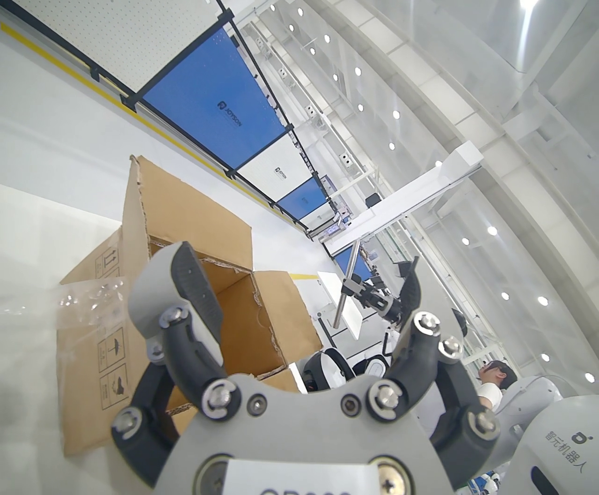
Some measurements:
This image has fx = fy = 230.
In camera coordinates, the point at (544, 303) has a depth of 688.2 cm.
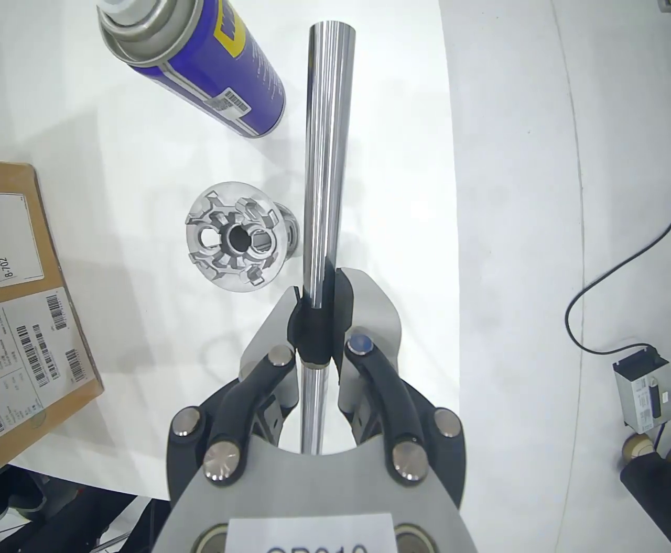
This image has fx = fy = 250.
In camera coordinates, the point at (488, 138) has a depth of 63.3 cm.
